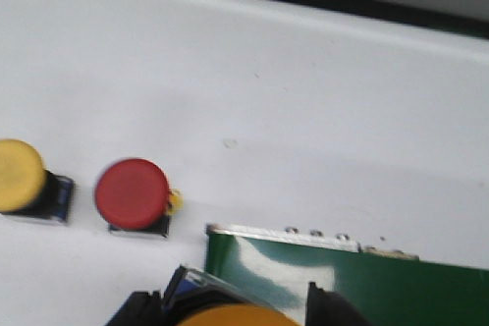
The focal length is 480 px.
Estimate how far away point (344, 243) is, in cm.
25.3
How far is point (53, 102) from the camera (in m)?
0.33
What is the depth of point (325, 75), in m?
0.35
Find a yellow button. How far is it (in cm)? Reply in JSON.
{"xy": [7, 177], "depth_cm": 24.2}
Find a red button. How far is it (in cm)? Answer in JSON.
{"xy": [134, 187], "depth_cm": 24.6}
